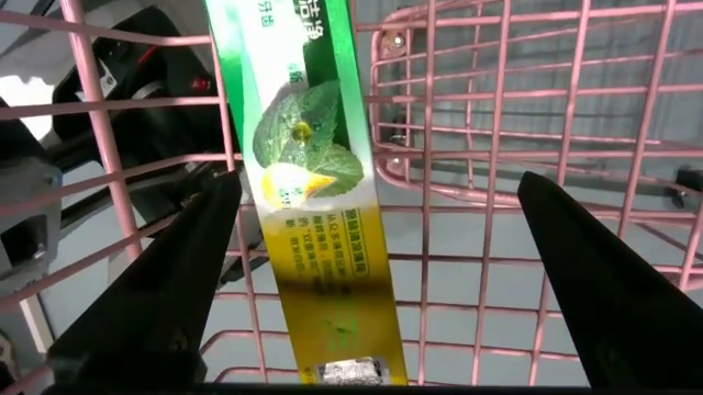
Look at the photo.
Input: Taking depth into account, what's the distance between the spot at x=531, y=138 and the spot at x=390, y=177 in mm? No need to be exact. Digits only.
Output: 274
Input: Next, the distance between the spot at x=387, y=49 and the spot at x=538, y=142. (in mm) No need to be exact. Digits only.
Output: 329
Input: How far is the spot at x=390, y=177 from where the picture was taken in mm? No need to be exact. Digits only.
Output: 661
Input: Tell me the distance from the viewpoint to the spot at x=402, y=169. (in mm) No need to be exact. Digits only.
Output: 658
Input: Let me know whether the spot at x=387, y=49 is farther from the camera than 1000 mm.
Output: No.
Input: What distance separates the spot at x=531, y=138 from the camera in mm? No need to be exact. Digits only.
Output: 668
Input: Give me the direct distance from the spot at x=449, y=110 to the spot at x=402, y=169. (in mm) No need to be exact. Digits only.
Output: 153
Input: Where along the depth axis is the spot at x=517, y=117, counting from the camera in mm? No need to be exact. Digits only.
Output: 666
